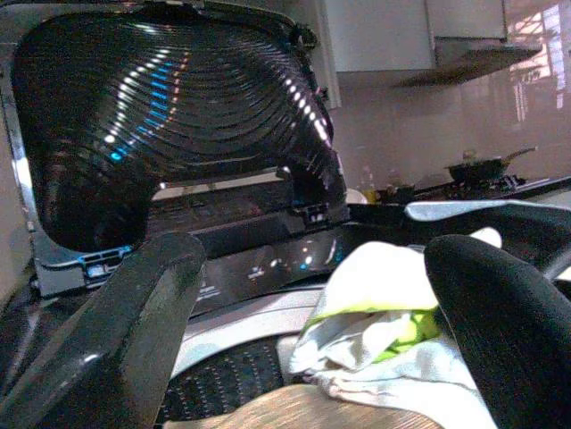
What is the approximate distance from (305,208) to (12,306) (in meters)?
0.41

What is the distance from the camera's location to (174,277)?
7.8 cm

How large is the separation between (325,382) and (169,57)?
1.468 ft

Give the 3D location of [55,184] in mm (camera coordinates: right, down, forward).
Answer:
(-278, -39, 431)

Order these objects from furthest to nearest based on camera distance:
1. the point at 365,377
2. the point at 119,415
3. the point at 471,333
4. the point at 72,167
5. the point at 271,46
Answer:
the point at 271,46
the point at 72,167
the point at 365,377
the point at 471,333
the point at 119,415

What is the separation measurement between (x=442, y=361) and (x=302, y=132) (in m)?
0.42

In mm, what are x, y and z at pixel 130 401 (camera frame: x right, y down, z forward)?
(-28, 32, 64)

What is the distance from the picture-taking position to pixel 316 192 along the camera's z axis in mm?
618

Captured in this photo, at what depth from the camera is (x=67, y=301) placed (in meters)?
0.45

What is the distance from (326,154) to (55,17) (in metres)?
0.42

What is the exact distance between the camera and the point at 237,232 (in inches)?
22.21

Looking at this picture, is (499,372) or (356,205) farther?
(356,205)

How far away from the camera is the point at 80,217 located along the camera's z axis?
0.45 m

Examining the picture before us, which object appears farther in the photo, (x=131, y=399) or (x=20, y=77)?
(x=20, y=77)

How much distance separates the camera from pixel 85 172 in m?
0.44

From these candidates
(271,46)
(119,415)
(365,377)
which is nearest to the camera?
(119,415)

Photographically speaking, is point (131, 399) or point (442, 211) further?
point (442, 211)

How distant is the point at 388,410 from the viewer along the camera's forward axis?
0.21m

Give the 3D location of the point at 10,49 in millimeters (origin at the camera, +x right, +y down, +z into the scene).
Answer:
(-338, -203, 439)

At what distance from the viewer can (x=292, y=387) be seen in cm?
26.5

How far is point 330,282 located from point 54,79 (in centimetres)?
41.6

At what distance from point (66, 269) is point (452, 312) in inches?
18.81

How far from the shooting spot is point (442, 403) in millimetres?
210
